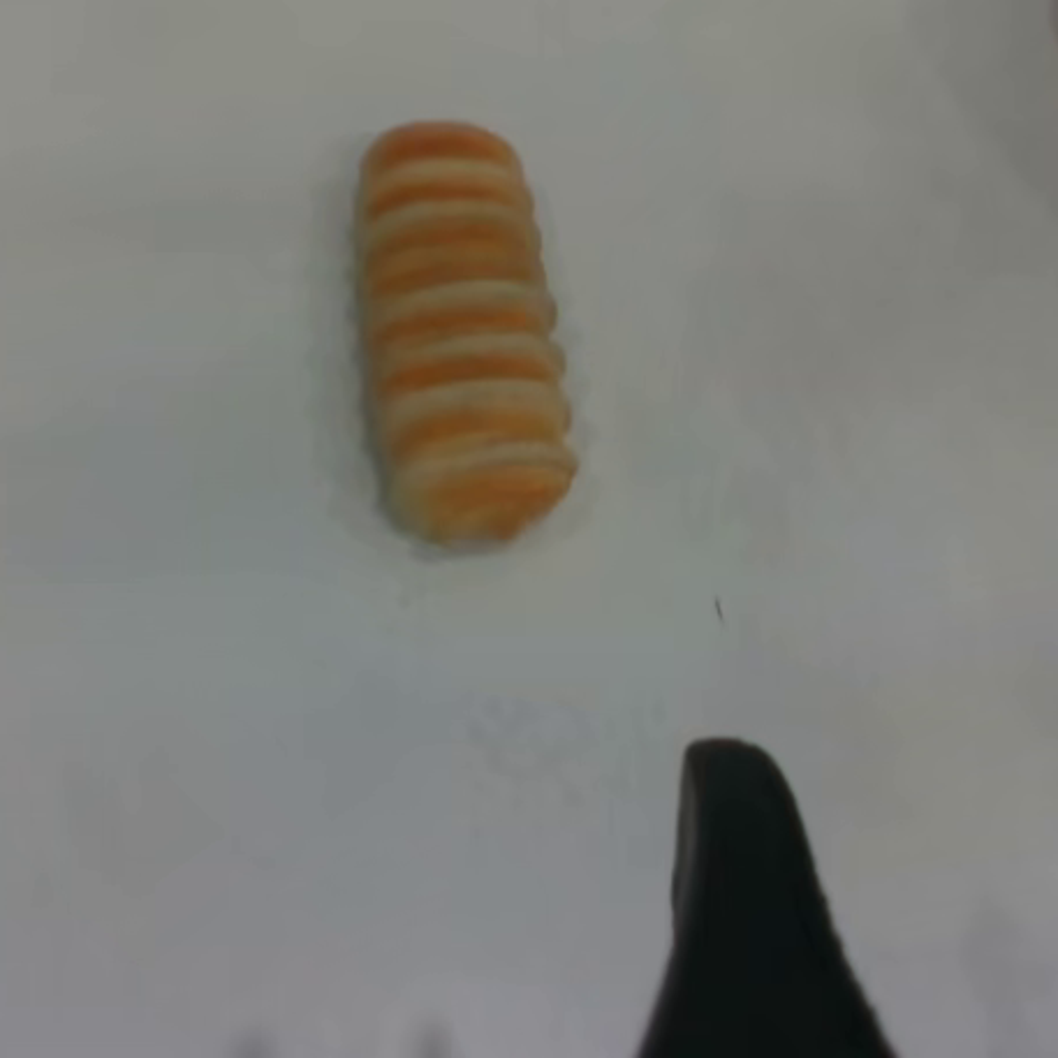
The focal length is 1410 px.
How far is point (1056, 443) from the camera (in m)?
0.509
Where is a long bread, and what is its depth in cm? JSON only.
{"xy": [464, 329], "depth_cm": 44.9}
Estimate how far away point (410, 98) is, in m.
0.526
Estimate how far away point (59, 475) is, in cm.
45.0
